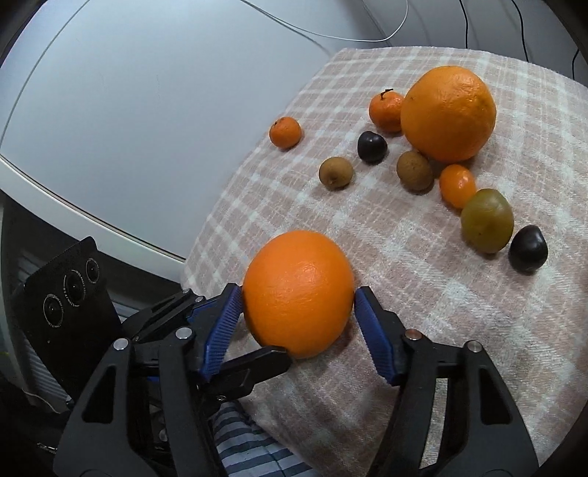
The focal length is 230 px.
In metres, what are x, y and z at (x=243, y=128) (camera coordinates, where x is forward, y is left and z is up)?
(0.304, 0.078, 0.152)

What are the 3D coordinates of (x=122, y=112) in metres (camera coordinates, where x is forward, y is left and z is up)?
(0.195, 0.223, 0.153)

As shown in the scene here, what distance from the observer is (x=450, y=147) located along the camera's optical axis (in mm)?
103

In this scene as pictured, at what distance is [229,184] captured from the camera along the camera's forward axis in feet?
1.026

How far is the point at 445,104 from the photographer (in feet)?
0.287

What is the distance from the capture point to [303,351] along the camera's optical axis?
102 mm

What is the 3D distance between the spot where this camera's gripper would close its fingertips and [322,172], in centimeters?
9.9

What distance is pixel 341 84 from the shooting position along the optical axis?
0.252m

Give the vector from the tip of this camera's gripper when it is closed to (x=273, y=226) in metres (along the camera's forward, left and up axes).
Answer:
(0.083, 0.022, 0.041)

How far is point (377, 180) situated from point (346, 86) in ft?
0.555

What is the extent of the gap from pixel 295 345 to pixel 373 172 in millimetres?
138

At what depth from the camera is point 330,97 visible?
0.253 meters

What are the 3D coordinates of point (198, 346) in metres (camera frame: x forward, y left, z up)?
(0.069, 0.035, -0.042)

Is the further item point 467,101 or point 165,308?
point 165,308

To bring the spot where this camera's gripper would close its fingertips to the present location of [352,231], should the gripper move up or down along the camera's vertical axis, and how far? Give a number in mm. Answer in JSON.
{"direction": "up", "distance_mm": 37}

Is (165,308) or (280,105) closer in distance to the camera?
(165,308)

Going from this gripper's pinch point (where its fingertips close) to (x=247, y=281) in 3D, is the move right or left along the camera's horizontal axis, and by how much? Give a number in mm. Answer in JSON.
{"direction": "left", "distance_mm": 26}

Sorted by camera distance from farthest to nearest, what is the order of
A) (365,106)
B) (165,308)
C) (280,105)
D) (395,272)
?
(280,105), (365,106), (165,308), (395,272)

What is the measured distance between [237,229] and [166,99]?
0.202 meters

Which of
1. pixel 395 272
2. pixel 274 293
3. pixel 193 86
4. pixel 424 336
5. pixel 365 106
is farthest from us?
pixel 193 86

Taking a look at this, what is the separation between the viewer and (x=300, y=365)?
5.33 inches

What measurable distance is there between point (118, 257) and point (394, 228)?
14.06 inches

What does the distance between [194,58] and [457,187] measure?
32.9 centimetres

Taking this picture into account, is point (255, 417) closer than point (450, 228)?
No

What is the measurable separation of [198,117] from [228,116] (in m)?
0.043

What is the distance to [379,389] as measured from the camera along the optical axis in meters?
0.098

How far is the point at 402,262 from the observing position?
12.5cm
